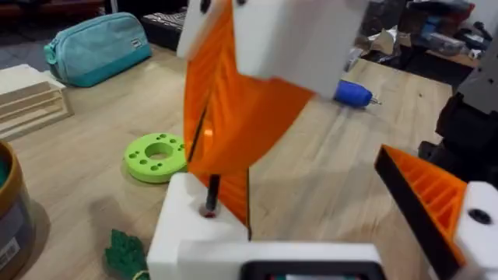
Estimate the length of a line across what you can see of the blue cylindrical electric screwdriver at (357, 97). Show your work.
Real size ≈ 4.3 cm
Opposite edges: (355, 106), (361, 87)
Apparent size = √((361 − 355)² + (106 − 87)²) = 20 px
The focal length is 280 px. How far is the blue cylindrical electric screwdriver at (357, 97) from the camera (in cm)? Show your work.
Distance = focal length × real size / apparent size = 280 × 4.3 / 20 = 60.2 cm
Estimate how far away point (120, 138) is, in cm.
43.1
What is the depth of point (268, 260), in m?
0.095
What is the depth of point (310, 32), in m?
0.099
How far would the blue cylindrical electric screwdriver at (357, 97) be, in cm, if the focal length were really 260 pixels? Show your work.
Distance = focal length × real size / apparent size = 260 × 4.3 / 20 = 55.9 cm
